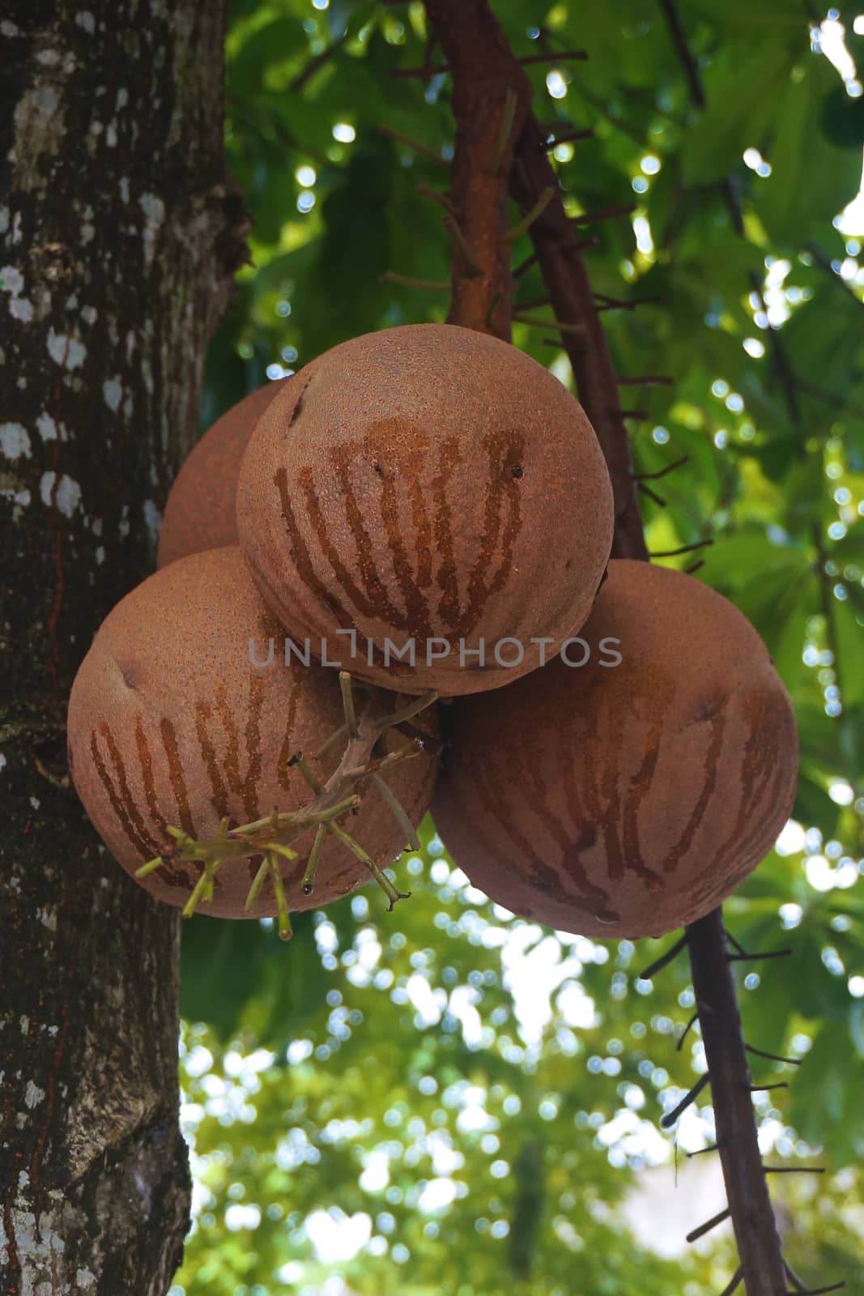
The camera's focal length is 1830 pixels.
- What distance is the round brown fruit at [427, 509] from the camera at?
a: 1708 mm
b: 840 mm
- b
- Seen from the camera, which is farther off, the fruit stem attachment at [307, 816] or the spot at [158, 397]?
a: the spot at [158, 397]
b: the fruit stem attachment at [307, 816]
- a
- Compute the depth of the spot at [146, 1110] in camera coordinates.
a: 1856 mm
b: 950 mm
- b
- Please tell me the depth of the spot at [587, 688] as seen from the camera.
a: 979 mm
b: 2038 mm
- a
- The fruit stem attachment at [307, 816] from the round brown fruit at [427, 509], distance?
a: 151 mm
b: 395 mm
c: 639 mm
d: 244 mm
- a
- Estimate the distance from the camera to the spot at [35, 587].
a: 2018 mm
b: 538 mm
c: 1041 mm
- c
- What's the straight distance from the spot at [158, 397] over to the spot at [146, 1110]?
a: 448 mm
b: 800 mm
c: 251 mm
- a
